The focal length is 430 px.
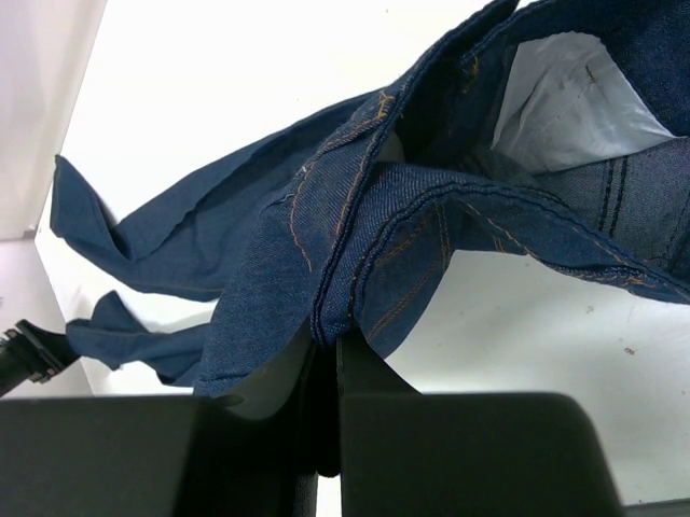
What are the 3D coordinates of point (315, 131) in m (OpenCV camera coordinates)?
(-0.027, -0.110, 0.358)

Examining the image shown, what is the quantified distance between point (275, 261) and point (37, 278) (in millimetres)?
1015

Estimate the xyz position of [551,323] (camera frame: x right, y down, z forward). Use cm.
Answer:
(12.9, 3.9, 26.5)

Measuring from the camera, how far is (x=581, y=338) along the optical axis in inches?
10.05

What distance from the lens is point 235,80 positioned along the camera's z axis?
1.355 ft

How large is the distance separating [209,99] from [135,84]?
0.162 metres

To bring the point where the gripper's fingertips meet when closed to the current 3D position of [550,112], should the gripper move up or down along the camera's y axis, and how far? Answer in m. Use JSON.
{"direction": "up", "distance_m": 0.104}

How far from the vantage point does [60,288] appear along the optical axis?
0.843m

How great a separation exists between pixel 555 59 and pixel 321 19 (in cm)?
19.3

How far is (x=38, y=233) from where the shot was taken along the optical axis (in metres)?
0.877

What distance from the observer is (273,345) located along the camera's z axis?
0.519ft

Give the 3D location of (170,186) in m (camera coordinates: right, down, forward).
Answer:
(-0.212, -0.091, 0.510)

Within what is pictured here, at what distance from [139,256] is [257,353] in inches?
18.81

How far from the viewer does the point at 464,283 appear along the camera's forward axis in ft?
0.978

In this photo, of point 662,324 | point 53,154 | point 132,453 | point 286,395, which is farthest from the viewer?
point 53,154

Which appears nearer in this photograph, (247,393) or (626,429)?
(247,393)

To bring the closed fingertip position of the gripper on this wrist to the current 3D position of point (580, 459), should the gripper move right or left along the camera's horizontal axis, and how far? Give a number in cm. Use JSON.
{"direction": "right", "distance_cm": 2.2}

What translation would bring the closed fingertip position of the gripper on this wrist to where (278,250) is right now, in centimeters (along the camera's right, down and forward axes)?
(-2.0, -2.4, 0.9)

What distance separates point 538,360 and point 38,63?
0.740 metres

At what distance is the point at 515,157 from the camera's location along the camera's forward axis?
0.819ft

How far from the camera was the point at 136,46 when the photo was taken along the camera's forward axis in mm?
518

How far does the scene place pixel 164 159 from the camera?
517 mm

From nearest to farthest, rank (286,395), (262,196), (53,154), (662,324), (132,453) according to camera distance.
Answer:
(132,453) < (286,395) < (662,324) < (262,196) < (53,154)

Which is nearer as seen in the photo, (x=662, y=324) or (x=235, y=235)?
(x=662, y=324)

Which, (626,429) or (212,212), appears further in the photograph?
(212,212)

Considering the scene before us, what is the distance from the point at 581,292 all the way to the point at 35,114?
808 mm

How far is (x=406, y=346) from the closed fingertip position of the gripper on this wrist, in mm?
202
